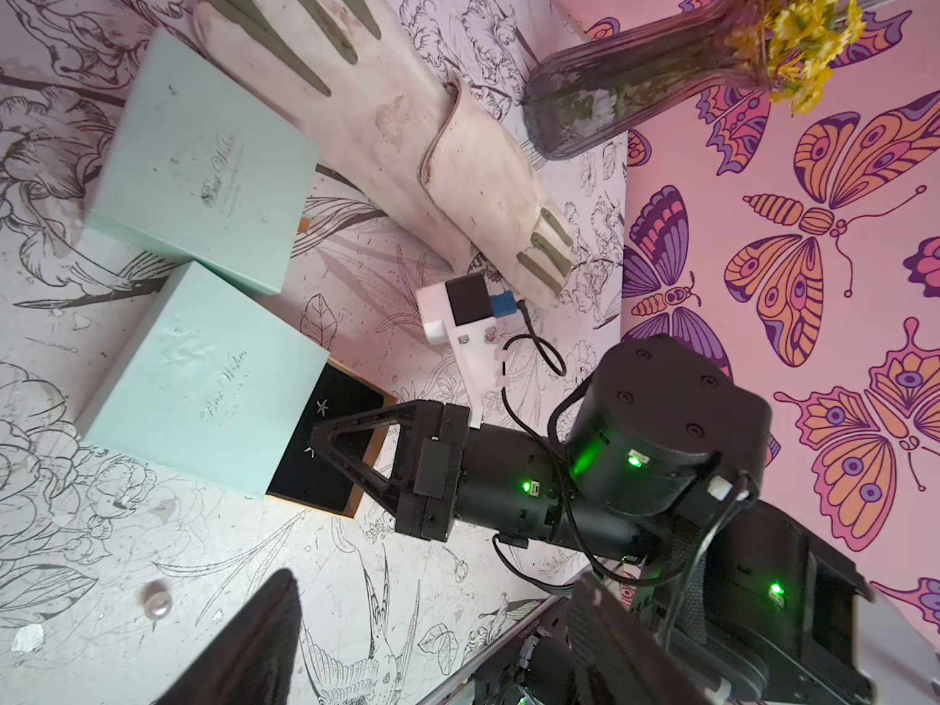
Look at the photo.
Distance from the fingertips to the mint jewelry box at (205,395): 0.175 m.
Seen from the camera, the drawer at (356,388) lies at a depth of 0.301 m.
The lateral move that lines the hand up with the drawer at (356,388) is 0.058 m left.
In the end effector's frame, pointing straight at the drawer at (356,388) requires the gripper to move down.
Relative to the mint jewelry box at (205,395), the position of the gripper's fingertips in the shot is lower.
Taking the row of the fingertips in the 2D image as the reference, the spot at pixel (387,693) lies below it.
